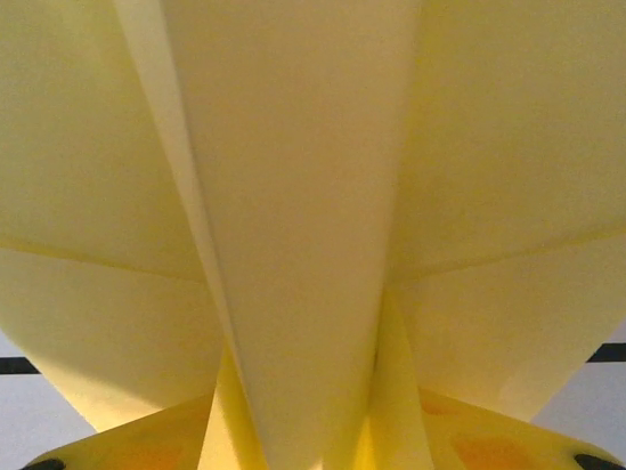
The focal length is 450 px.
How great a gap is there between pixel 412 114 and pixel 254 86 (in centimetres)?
2.8

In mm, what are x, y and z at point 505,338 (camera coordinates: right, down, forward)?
(38, 20, 89)

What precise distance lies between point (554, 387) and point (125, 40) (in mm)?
103

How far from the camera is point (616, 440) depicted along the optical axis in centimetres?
9.1

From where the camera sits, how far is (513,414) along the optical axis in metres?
0.092

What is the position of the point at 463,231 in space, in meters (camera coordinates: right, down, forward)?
(0.028, -0.001, 0.086)

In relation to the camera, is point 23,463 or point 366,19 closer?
point 366,19

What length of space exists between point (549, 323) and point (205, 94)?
0.076 meters

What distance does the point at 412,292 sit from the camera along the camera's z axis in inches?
3.50

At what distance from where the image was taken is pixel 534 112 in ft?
0.263

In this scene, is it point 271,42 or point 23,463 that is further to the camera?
point 23,463

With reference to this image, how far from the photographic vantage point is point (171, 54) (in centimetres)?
7.2

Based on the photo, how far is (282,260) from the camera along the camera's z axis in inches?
3.16

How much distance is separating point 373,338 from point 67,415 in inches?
2.67

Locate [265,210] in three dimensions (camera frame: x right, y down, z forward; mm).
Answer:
(-8, -4, 78)

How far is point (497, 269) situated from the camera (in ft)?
0.285

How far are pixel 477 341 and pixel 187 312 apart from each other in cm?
5.8

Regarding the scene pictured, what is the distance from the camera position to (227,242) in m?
0.079

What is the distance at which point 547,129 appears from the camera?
0.266 ft
